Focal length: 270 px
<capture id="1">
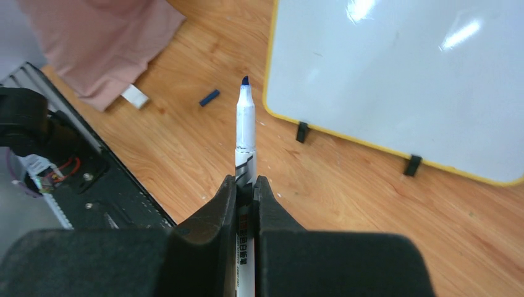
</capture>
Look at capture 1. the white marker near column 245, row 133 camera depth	118 millimeters.
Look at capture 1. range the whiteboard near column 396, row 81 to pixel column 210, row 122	294 millimeters.
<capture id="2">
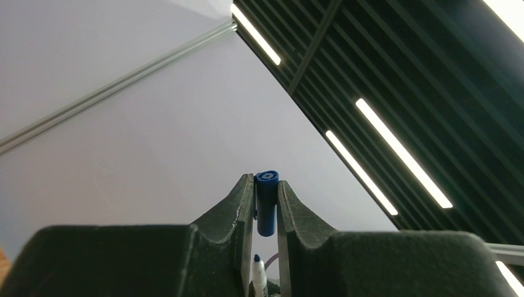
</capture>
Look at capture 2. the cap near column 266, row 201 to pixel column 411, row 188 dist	2812 millimeters.
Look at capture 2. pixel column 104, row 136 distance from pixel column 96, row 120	63 millimeters.
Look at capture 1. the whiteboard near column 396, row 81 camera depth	321 millimeters.
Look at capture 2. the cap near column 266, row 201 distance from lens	142 millimeters.
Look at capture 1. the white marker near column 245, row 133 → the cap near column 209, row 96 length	386 millimeters.
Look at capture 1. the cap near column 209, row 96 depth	485 millimeters.
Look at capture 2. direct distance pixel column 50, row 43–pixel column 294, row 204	791 millimeters.
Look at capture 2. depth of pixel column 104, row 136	834 millimeters.
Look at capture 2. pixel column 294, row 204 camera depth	102 millimeters.
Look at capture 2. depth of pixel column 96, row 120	842 millimeters.
